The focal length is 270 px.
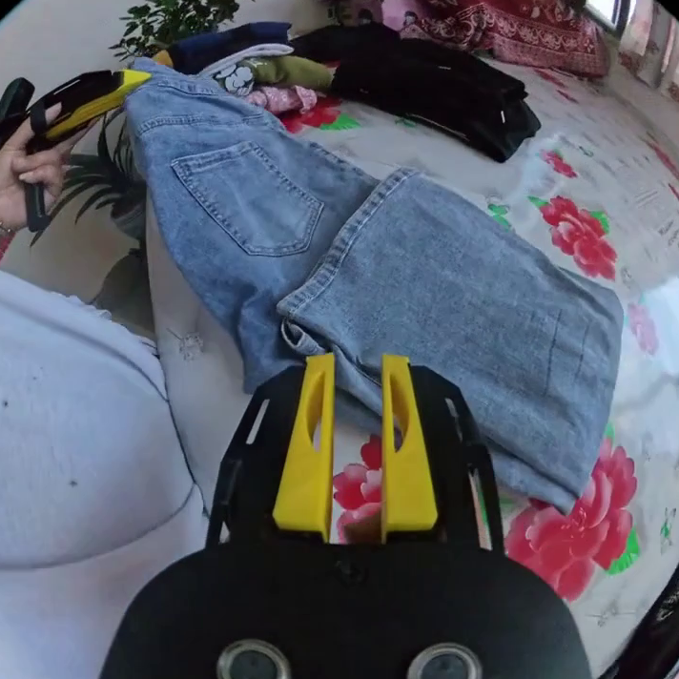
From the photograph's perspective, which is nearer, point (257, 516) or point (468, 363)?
point (257, 516)

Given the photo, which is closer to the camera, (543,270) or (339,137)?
(543,270)

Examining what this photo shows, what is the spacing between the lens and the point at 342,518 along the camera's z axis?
21.5 centimetres

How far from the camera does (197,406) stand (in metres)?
0.281

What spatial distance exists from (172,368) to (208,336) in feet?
0.214

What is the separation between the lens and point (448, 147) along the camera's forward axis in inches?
15.14

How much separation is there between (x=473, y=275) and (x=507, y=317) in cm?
5.9

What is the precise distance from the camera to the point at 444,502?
5.8cm

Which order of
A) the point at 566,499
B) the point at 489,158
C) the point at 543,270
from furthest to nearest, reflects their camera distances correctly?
the point at 489,158 > the point at 543,270 > the point at 566,499

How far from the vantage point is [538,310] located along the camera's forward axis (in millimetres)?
252

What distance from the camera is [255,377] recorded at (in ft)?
0.842

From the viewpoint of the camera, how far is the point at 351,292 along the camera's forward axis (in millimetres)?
279

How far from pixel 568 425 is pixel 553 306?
0.136 meters

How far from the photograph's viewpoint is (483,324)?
0.258 m

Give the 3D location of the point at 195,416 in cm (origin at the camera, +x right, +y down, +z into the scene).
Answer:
(-16.8, 8.6, 27.7)

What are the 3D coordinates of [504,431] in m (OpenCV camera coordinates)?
(0.160, 0.086, 0.221)

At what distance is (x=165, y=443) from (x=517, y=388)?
374 mm
